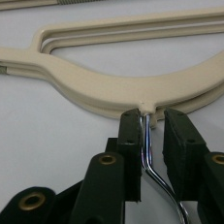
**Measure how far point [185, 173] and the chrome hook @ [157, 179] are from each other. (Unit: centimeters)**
roughly 2.0 cm

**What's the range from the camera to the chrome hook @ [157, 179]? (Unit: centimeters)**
roughly 8.8 cm

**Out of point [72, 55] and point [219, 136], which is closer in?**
point [219, 136]

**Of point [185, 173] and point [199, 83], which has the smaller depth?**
point [185, 173]

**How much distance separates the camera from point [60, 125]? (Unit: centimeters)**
roughly 13.2 cm

